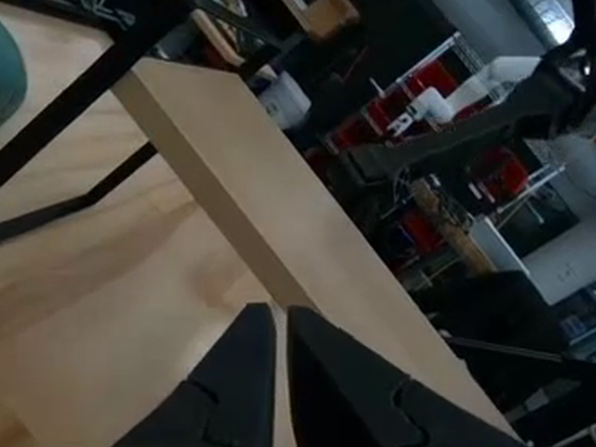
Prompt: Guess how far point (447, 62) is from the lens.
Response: 437.3 cm

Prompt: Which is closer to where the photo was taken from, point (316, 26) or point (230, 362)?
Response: point (230, 362)

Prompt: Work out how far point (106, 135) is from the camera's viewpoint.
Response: 52.2 cm

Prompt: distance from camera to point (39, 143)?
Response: 21.9 cm

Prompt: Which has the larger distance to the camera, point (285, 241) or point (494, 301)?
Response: point (494, 301)

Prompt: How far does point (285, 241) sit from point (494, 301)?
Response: 242.6 cm

